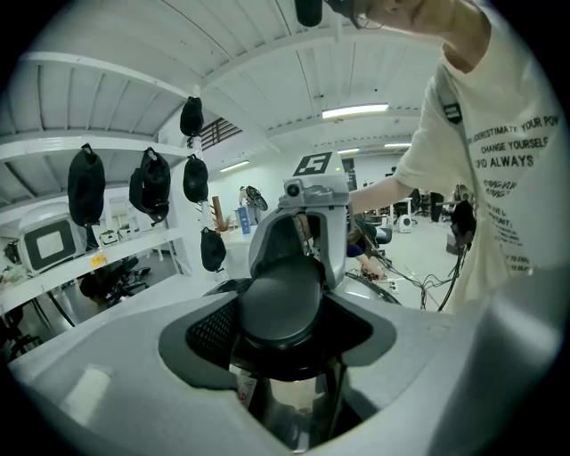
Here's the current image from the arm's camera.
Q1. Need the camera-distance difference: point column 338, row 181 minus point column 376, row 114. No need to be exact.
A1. -6 feet

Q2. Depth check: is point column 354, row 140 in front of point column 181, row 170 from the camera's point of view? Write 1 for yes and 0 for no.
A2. 0

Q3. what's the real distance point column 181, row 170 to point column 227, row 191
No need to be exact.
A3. 14 feet

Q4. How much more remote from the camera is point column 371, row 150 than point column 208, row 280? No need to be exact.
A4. 12 feet

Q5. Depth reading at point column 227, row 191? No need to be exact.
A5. 16 feet

